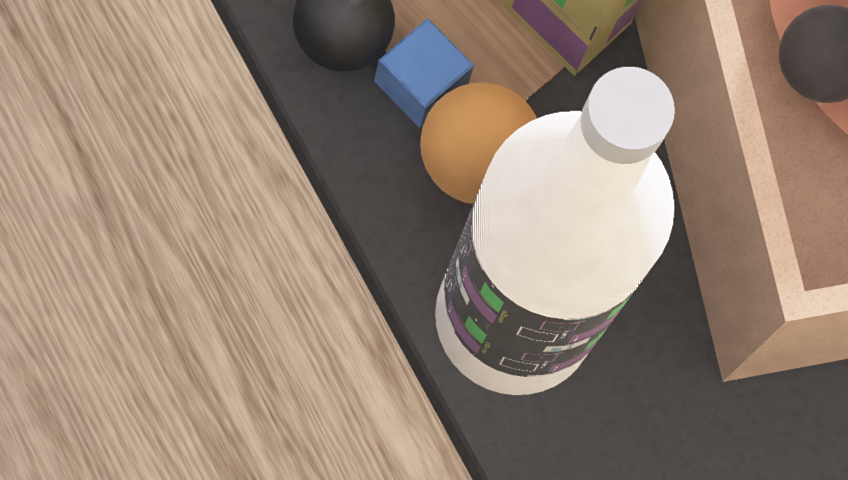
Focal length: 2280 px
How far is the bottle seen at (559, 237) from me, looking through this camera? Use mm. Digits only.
860
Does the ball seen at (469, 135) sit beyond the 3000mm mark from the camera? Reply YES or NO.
NO
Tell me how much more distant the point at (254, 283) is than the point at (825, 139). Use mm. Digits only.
905
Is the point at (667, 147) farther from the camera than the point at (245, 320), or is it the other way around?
point at (245, 320)
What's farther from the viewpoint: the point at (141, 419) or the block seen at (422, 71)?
point at (141, 419)
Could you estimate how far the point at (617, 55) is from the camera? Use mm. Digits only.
1114
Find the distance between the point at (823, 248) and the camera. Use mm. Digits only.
1091
